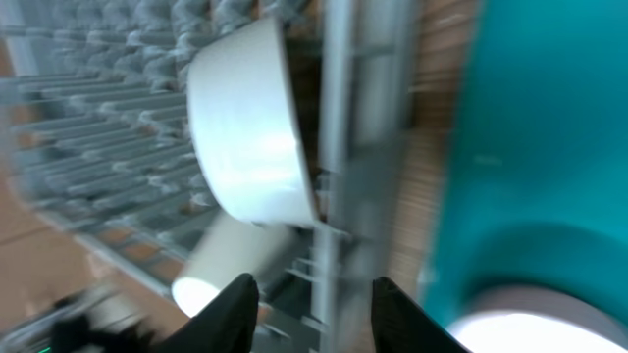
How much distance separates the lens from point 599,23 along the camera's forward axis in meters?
0.156

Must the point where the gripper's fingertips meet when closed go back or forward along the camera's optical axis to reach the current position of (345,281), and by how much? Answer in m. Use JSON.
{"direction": "forward", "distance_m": 0.105}

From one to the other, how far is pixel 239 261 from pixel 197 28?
198 mm

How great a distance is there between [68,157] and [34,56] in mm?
137

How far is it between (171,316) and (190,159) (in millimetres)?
364

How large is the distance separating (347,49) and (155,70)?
0.268 m

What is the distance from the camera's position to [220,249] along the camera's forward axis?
0.781ft

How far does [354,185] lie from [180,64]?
0.749 feet

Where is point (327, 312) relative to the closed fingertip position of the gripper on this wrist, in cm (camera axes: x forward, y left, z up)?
(8.7, -0.8, -4.4)

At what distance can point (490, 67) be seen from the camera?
18.3 centimetres

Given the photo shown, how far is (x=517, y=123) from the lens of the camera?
0.616 ft

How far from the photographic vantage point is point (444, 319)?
0.255 metres

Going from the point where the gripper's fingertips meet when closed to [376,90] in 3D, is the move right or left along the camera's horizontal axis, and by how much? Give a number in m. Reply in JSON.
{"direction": "right", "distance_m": 0.034}

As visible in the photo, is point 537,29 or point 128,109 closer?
point 537,29

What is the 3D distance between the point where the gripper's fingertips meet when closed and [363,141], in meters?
0.097

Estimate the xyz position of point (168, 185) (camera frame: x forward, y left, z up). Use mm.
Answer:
(384, 177, -11)

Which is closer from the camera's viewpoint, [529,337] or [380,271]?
[529,337]

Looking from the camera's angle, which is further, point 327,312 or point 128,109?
point 128,109

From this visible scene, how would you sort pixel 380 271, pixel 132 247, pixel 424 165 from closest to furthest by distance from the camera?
pixel 424 165 < pixel 380 271 < pixel 132 247

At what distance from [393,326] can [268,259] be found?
18.5 centimetres

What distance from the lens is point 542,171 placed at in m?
0.188

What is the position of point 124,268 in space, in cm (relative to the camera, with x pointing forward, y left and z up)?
(32.1, 19.4, -9.2)

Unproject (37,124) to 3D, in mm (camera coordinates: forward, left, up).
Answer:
(431, 379, 72)

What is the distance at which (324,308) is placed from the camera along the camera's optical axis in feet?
0.595

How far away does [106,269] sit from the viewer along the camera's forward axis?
0.640 m

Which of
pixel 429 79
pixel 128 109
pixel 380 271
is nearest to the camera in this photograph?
pixel 429 79

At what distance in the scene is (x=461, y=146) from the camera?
207mm
